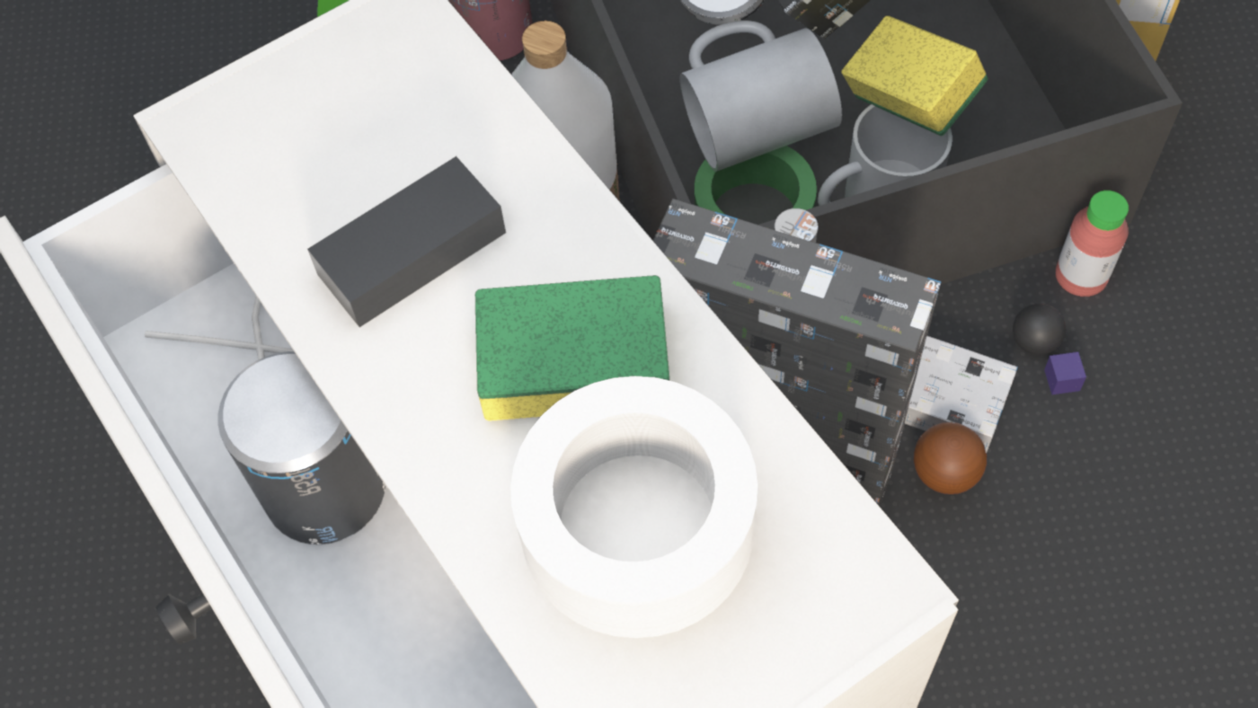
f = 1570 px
Tell me how far it is between the ball at [950, 457] and the spot at [21, 648].
=> 2.4 ft
What depth does the camera see the ball at [950, 457] at?
=> 4.0 ft
Is the gap between the camera and the cube at [1065, 373] smaller than 2.5 ft? Write 1 for yes and 0 for no.
=> 0
Looking at this photo, what's the depth of the bottle at [1094, 244]?
=> 4.2 ft
I want to know how far the bottle at [1094, 244] is from the cube at [1065, 373].
=> 0.4 ft
Any idea how far the spot at [956, 161] is from the spot at [111, 633]?
=> 2.7 ft
